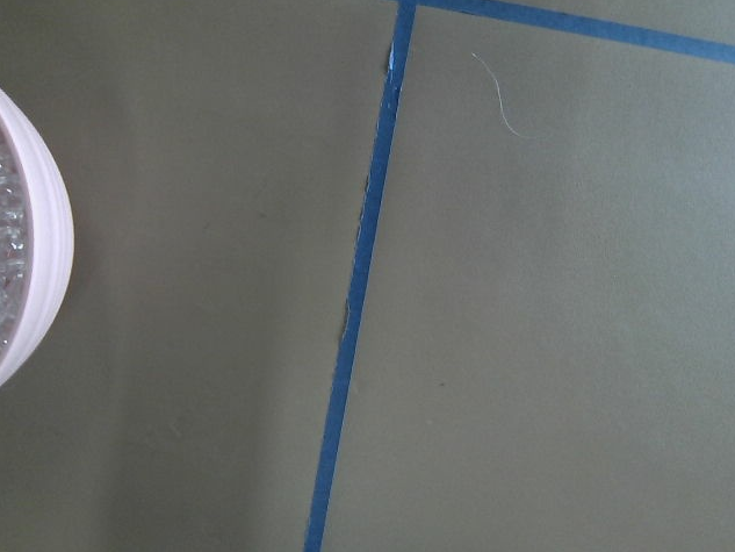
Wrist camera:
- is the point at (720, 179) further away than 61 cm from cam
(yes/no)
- no
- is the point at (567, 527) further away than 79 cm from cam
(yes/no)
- no
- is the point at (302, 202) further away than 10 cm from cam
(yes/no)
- yes
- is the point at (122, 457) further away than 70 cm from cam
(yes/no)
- no
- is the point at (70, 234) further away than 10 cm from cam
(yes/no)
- yes
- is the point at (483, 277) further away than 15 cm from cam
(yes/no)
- yes
